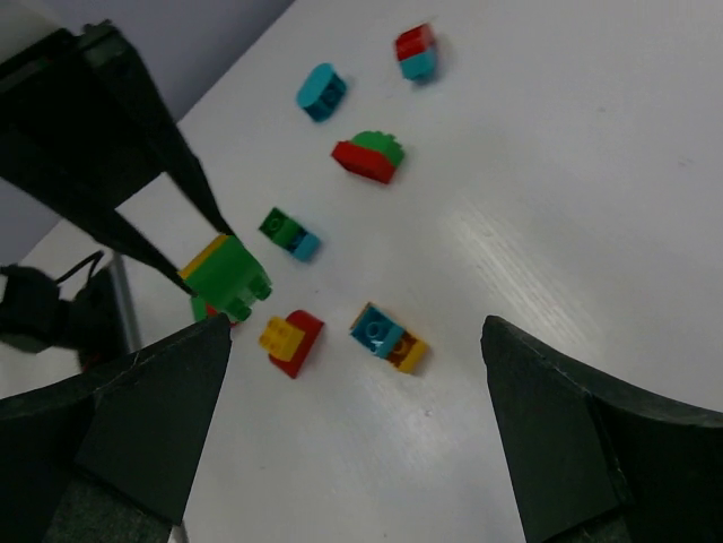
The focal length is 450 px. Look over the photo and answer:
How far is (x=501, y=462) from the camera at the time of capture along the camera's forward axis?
322 millimetres

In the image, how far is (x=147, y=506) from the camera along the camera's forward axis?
9.5 cm

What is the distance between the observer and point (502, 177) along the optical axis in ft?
1.312

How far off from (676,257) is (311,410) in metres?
0.322

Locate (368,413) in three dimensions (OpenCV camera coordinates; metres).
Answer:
(-0.002, 0.125, 0.385)

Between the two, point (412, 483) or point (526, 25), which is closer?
point (412, 483)

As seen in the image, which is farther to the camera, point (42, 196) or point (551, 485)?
point (42, 196)

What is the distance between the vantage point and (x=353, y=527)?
358 millimetres

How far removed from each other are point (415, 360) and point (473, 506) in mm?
115

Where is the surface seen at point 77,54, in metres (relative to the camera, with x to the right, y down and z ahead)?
(-0.127, -0.093, 0.190)

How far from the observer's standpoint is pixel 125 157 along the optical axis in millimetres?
247

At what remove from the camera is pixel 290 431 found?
0.416 meters

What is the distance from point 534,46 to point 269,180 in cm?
33.0

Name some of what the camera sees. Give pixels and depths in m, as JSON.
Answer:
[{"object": "red-yellow brick", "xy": [290, 341], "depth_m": 0.411}, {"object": "teal-orange brick", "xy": [386, 335], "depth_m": 0.357}, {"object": "green-teal brick", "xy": [288, 232], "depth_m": 0.458}, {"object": "red-green brick", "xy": [369, 156], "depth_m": 0.442}]

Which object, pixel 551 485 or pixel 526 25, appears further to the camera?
pixel 526 25

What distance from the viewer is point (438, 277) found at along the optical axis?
1.300 feet

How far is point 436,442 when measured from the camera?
13.72 inches

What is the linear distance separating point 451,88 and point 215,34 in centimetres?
43.0
